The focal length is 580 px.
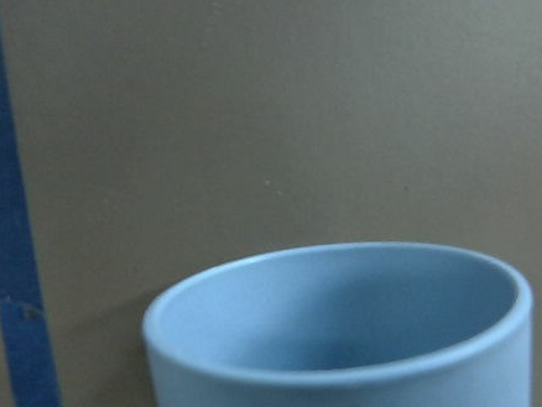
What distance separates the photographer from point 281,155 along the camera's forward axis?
0.155 metres

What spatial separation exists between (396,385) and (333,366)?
2.44 inches

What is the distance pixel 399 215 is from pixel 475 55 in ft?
0.174

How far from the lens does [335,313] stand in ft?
0.514

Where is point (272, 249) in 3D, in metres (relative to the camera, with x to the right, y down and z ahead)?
(0.001, 0.012, 0.156)

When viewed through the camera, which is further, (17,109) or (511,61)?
(511,61)

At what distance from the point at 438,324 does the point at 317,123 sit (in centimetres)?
6.4

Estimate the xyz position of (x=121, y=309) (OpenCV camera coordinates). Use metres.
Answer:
(-0.038, 0.027, 0.146)

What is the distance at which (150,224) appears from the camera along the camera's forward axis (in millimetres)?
147

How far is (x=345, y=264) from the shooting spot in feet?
0.518

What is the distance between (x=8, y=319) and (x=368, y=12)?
0.122m

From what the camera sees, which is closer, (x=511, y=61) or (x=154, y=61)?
(x=154, y=61)

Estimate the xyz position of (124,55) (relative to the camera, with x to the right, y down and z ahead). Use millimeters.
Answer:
(-36, -36, 144)

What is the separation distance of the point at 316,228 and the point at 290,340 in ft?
0.103

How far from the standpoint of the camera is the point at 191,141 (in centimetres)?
14.9

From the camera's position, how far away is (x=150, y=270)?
14.8 cm

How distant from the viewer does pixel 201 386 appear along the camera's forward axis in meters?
0.102

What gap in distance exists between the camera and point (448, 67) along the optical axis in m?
0.167

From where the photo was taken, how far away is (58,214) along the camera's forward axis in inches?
5.59

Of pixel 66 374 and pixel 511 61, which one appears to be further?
pixel 511 61
